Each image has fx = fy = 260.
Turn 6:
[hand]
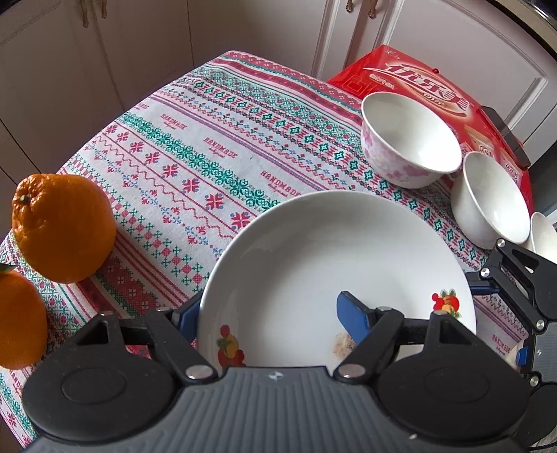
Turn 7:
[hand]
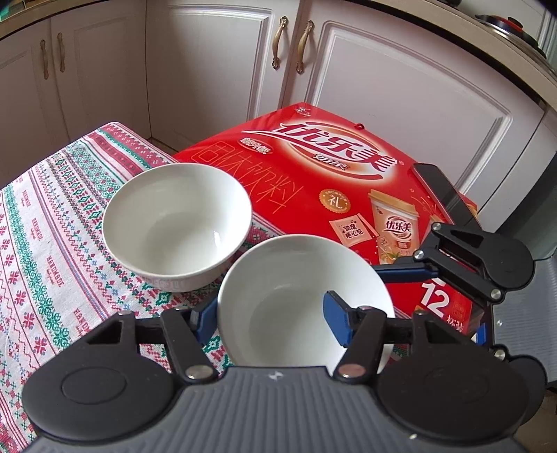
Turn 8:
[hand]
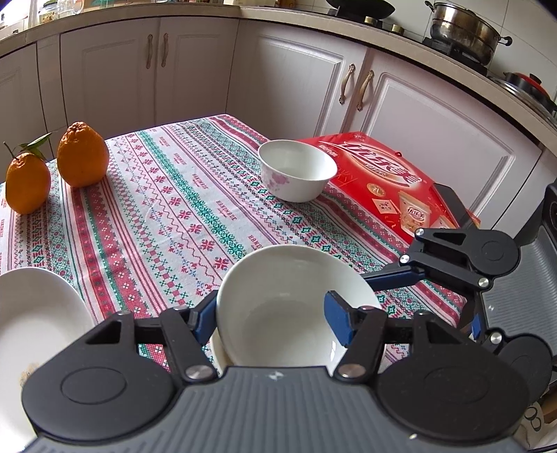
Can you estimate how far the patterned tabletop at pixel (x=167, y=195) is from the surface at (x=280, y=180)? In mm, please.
Roughly 150 millimetres.
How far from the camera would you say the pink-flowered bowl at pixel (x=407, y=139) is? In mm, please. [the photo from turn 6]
Looks like 253 millimetres.
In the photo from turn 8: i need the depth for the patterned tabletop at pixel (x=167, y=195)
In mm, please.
I'd estimate 320 millimetres.
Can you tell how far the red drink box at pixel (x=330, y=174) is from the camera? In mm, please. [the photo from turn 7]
342 millimetres.
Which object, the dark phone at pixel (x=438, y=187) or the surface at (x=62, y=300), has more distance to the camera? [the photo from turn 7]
The dark phone at pixel (x=438, y=187), I'd say.
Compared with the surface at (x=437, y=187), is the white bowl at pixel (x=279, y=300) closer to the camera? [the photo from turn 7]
yes
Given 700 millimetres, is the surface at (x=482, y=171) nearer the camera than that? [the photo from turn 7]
yes
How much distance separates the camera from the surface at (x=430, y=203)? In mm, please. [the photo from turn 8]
Estimated at 486 millimetres.
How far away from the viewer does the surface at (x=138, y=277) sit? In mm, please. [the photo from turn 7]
Roughly 191 millimetres from the viewpoint.
